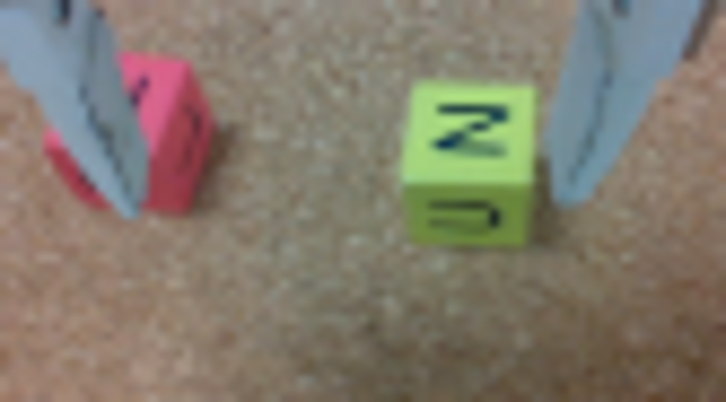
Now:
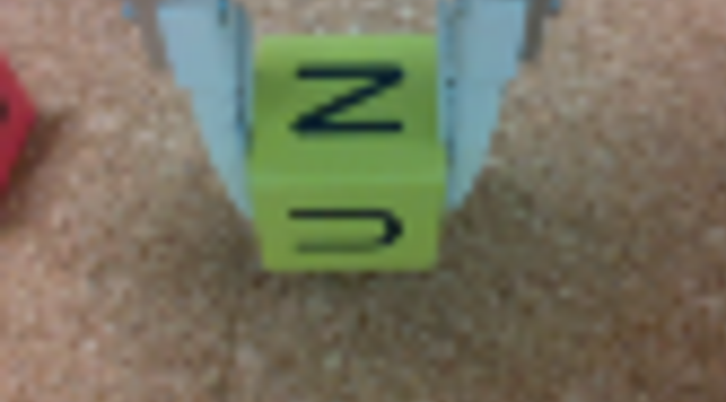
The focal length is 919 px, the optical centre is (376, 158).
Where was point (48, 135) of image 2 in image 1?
[224, 142]
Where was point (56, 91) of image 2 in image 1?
[228, 109]
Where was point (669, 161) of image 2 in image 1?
[702, 164]
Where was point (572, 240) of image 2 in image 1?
[630, 221]
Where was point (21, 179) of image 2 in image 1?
[208, 174]
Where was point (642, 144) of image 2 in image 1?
[682, 150]
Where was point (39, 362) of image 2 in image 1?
[235, 305]
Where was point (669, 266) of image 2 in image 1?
[703, 240]
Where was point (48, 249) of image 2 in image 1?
[233, 225]
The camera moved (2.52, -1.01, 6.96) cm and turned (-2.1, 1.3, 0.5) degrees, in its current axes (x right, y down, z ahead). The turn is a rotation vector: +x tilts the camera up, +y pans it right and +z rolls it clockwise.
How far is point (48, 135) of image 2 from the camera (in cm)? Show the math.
Same point in image 1: (224, 142)
Lens distortion: small
Without the rotation = (224, 142) rotated by (2.1, -1.3, -0.5) degrees = (202, 110)
Parallax in x = 202 − 48 = 154 px
Pixels from centre = 202 − 376 = -174 px
Depth = (focal length × move right − pixels from centre × move ahead) / parallax = (919 × 2.52 − (-174) × 6.96) / 154 = (2315.88 − (-1211.04)) / 154 = 3526.92 / 154 = 22.9 cm
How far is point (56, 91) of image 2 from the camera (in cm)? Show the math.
Same point in image 1: (228, 109)
Lens distortion: small
Without the rotation = (228, 109) rotated by (2.1, -1.3, -0.5) degrees = (206, 76)
Parallax in x = 206 − 56 = 150 px
Pixels from centre = 206 − 376 = -170 px
Depth = (focal length × move right − pixels from centre × move ahead) / parallax = (919 × 2.52 − (-170) × 6.96) / 150 = (2315.88 − (-1183.2)) / 150 = 3499.08 / 150 = 23.3 cm
